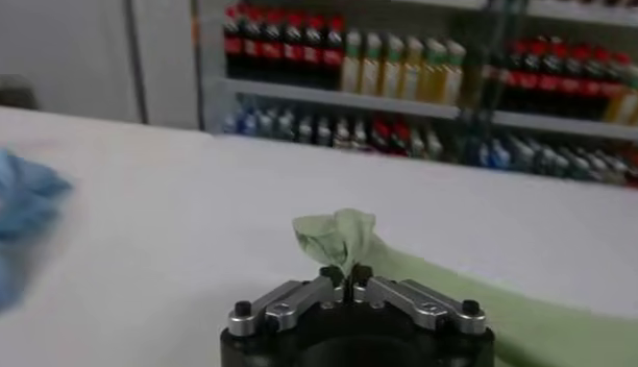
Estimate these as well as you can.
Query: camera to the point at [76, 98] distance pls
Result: The camera is separated from the point at [76, 98] by 199.2 centimeters.
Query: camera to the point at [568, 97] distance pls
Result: The camera is separated from the point at [568, 97] by 119.5 centimeters.
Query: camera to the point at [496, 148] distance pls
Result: The camera is separated from the point at [496, 148] by 134.2 centimeters.
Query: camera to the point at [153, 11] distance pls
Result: The camera is separated from the point at [153, 11] by 174.2 centimeters.
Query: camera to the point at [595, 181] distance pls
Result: The camera is separated from the point at [595, 181] by 128.1 centimeters.
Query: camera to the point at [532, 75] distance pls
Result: The camera is separated from the point at [532, 75] by 116.9 centimeters.
